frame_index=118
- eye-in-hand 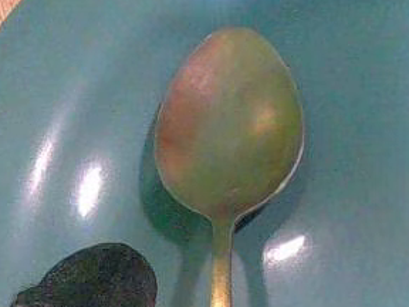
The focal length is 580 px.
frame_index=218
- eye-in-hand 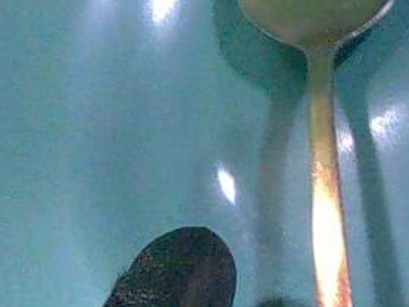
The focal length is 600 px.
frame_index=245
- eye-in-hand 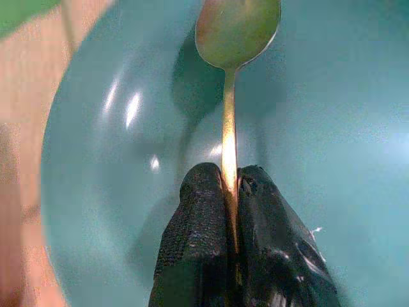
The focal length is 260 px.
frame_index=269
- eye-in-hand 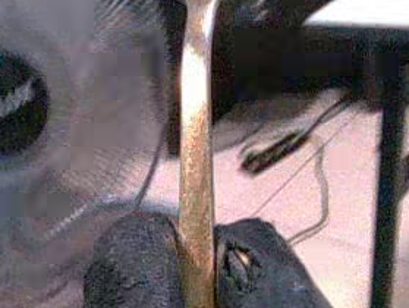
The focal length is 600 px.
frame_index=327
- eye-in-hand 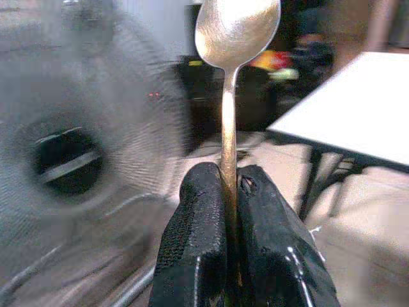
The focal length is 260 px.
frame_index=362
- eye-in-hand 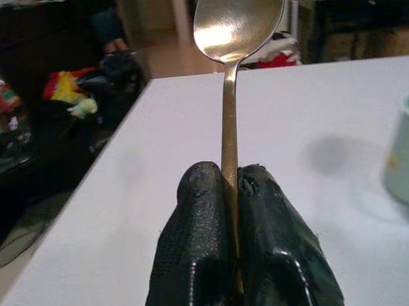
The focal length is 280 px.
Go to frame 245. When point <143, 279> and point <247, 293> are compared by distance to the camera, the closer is point <247, 293>.
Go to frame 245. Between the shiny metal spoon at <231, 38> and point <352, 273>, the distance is 4.5 inches.
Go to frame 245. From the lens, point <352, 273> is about 4.2 inches away.
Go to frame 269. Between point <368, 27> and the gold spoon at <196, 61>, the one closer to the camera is the gold spoon at <196, 61>.
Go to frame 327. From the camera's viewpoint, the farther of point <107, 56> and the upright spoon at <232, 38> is point <107, 56>.
